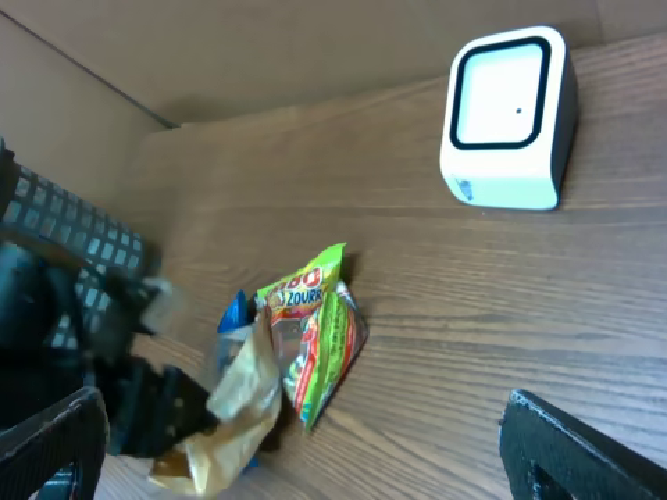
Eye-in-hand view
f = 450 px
Q1. How should the TCP move vertically in its camera image, up or down, to point straight at the white scanner located at (507,118)?
A1. up

Q2. fingertips to the green-and-yellow snack bag located at (317,331) under 8 inches? Return a boolean.
A2. False

Q3. How far is it, along the gripper's heading, from the fingertips to the white scanner located at (507,118) (inches)? Digits only.
A3. 11.2

Q4. am i left of the white scanner located at (507,118)
Return a boolean.
A4. True

